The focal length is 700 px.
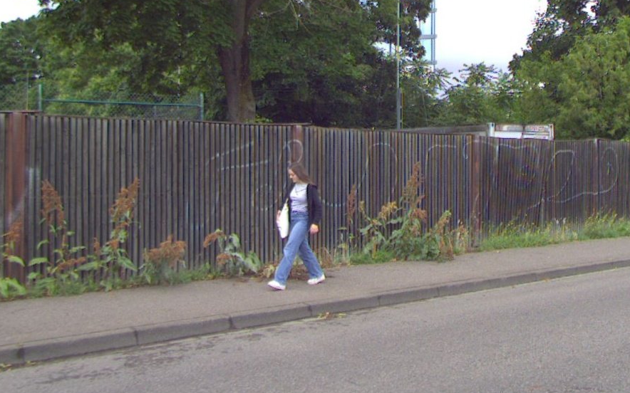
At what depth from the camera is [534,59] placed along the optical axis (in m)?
25.1

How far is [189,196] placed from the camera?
9.64m

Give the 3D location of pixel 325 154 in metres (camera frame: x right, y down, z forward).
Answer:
(0.16, -0.63, 10.99)

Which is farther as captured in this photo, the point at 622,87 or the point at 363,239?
the point at 622,87

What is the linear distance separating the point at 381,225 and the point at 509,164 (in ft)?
11.2

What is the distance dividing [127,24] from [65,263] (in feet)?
39.3

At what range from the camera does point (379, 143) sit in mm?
11659

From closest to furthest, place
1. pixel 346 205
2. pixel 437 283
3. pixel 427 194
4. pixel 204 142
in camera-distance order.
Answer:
pixel 437 283 → pixel 204 142 → pixel 346 205 → pixel 427 194

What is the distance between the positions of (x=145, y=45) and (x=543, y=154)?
40.1ft

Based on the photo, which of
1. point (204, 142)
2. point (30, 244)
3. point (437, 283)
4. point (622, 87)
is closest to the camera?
point (30, 244)

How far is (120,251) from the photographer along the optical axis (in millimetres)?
9060

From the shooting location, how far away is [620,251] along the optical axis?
11666mm

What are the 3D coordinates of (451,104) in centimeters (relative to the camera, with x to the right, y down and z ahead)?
(690, -446, 3499)

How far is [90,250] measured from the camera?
28.1 ft

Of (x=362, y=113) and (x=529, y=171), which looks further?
(x=362, y=113)

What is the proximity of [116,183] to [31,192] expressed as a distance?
114 cm

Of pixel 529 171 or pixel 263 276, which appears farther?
pixel 529 171

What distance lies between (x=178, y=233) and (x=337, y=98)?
22273 mm

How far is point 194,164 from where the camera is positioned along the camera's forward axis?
9694mm

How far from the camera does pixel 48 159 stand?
8.52 metres

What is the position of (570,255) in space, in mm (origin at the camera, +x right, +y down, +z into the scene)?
(4013, 898, 10955)

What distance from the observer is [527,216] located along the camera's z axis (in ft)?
45.1

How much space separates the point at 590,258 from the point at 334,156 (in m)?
4.33
